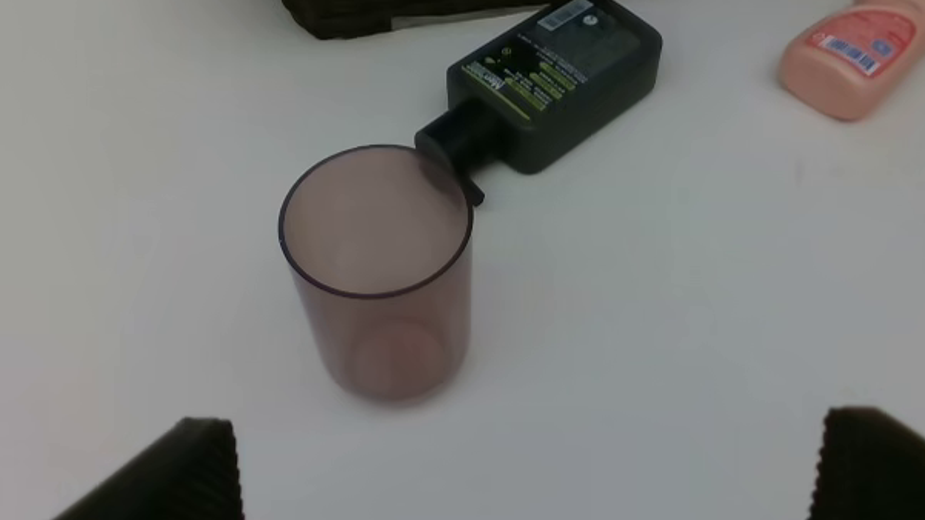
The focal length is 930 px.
For someone standing across from the camera and looking straight back at it, is the mauve cup located at 377,219 to the right or left of the pink bottle located at 847,63?
Answer:
Right.
If the photo is rotated 180 degrees, on which side of the mauve cup located at 377,219 does the pink bottle located at 847,63 appear, left or right?
Answer:
Left.
If the photo is cropped starting at the upper edge, would the mauve cup located at 377,219 be removed before the pink bottle located at 847,63?
Answer:
No.
